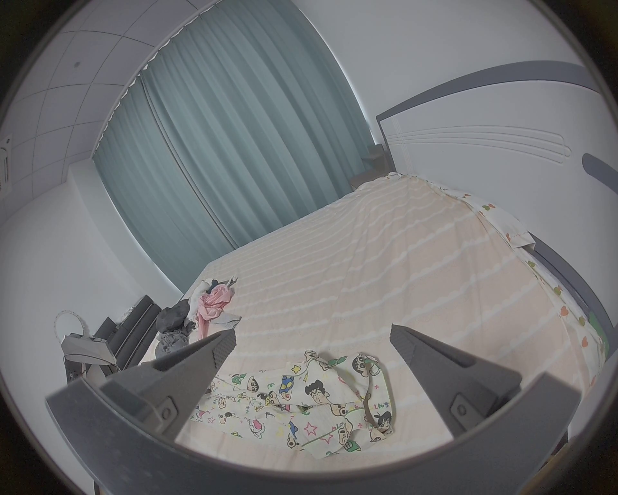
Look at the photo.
Question: Relative to the spot at (210, 322), how far back does the spot at (196, 212) sit?
A: 0.912 metres B: 0.464 metres
Answer: A: 0.912 metres

Question: Relative to the spot at (331, 338), how far back does the spot at (269, 133) sit?
A: 0.843 metres B: 0.497 metres C: 0.292 metres D: 1.432 metres
Answer: A: 0.843 metres

Question: Estimate the distance between the camera and the spot at (225, 217).
A: 3.505 metres B: 1.639 metres C: 0.767 metres D: 0.358 metres
Answer: B: 1.639 metres

Question: How far off is the spot at (270, 250) from whoever took this picture?
A: 0.147 metres B: 0.286 metres C: 1.085 metres D: 0.557 metres
Answer: C: 1.085 metres

Question: So how far is the spot at (225, 217) from the spot at (269, 133)?
A: 0.939 metres B: 1.783 metres
Answer: A: 0.939 metres

Question: From the camera, how far is the spot at (374, 129)?
A: 0.704 metres B: 0.289 metres C: 1.098 metres D: 0.451 metres
Answer: C: 1.098 metres

Question: In three-dimensional space, how far apart are the spot at (331, 338) and the spot at (196, 212)?
A: 1.880 metres B: 5.609 metres C: 3.248 metres
Answer: A: 1.880 metres

